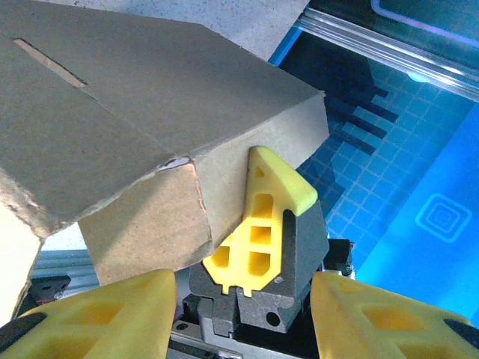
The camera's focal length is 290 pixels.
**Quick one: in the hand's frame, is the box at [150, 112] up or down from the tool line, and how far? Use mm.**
up by 46mm

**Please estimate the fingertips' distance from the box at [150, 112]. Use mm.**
69mm

